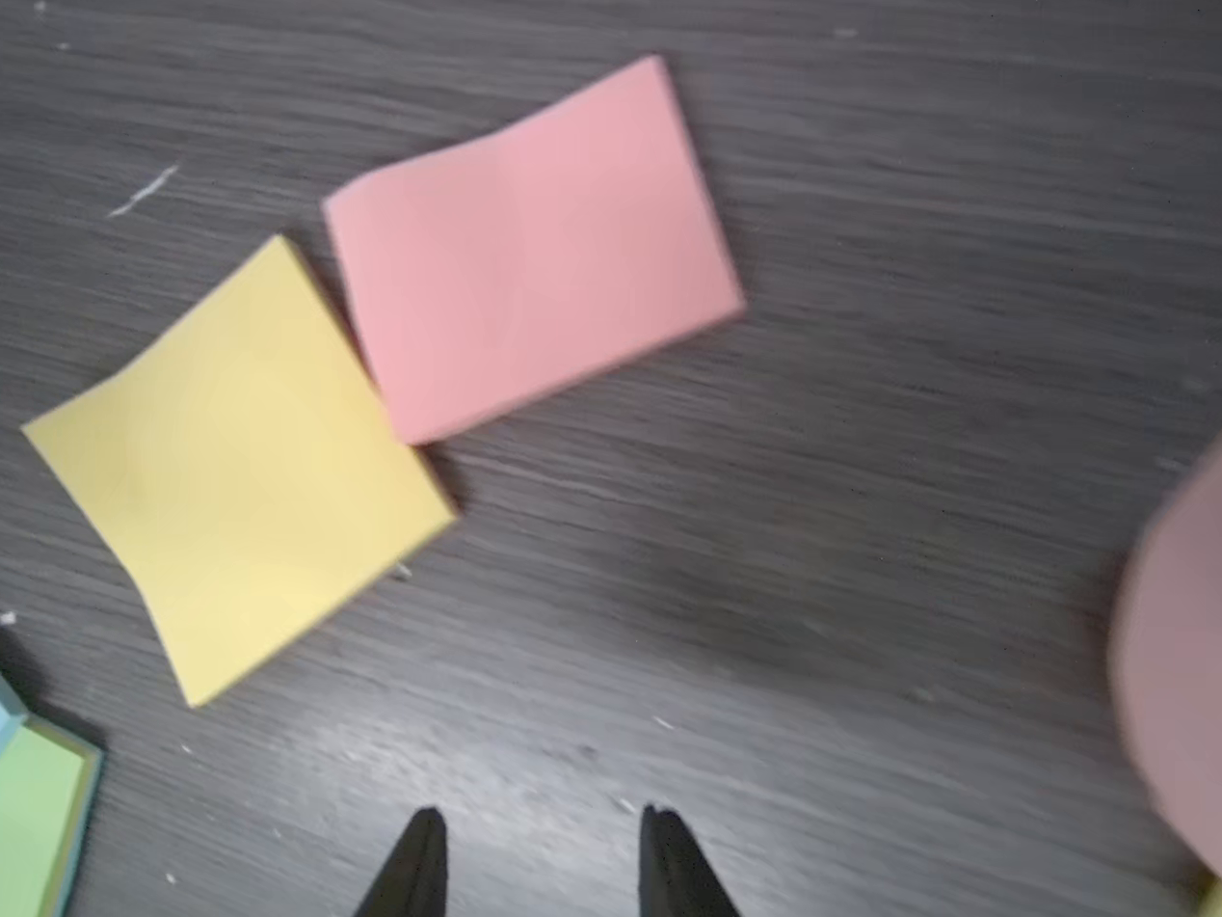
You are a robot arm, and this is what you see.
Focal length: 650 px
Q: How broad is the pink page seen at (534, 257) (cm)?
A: 4.9
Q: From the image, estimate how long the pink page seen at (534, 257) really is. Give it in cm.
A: 7.5
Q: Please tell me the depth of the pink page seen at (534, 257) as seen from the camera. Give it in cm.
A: 13.1
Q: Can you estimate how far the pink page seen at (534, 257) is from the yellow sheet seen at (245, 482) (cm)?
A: 8.1
